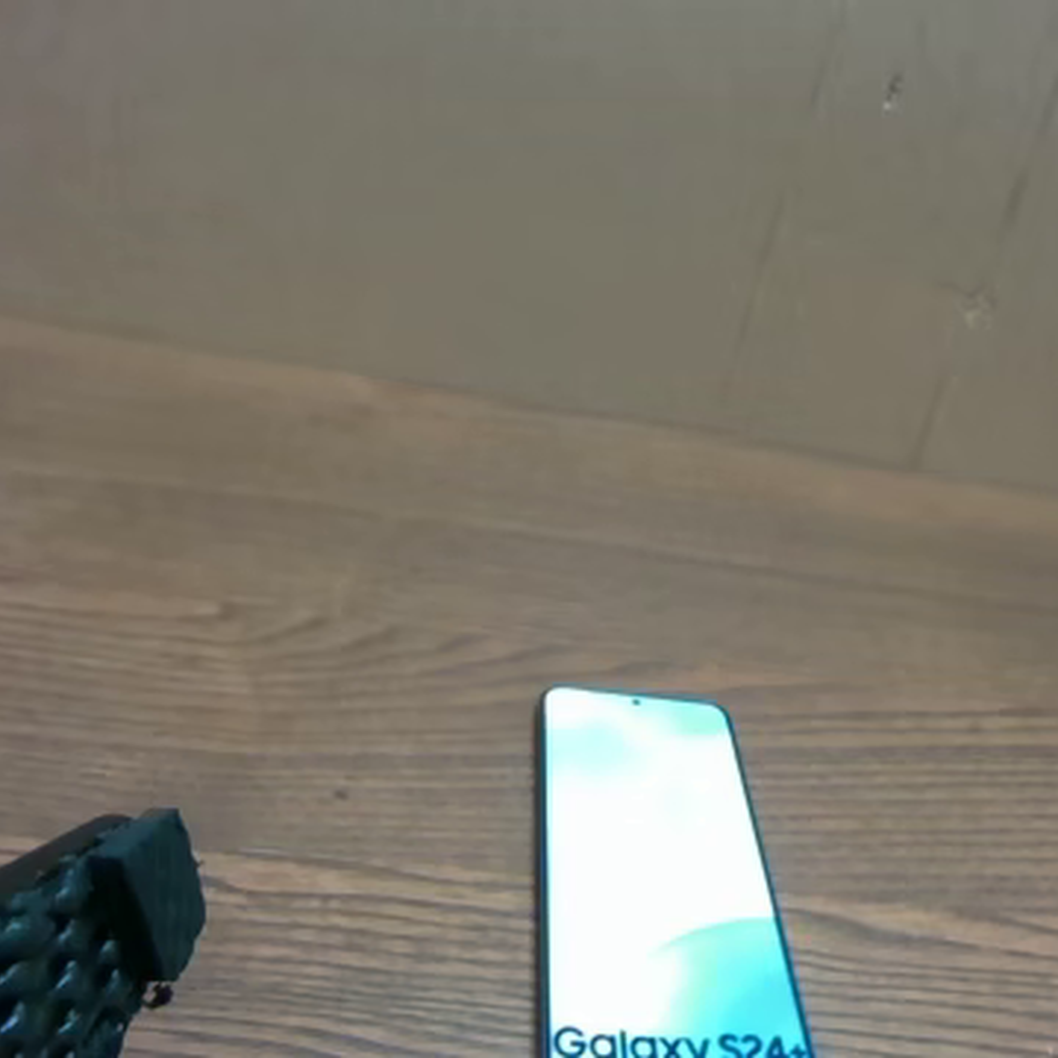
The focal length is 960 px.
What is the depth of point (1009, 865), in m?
0.349
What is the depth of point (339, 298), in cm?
56.6
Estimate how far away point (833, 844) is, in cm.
33.9
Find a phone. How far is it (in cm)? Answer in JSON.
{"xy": [665, 968], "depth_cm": 27.3}
